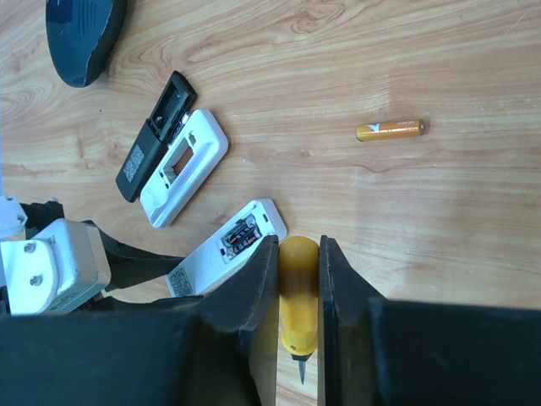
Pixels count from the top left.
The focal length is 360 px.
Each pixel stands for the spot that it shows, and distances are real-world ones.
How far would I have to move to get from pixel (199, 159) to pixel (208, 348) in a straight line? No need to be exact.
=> Measured in 3D, the distance from pixel (199, 159) to pixel (208, 348) is 0.29 meters.
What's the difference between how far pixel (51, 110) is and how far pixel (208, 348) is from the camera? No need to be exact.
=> The depth offset of pixel (51, 110) relative to pixel (208, 348) is 0.52 meters.
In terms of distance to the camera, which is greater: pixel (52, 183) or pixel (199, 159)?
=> Comparing pixel (199, 159) and pixel (52, 183), the more distant object is pixel (52, 183).
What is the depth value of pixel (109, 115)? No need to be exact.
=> Seen from the camera, pixel (109, 115) lies at a depth of 0.46 meters.
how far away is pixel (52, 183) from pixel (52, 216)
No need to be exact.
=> The vector from pixel (52, 216) to pixel (52, 183) has a length of 0.42 meters.
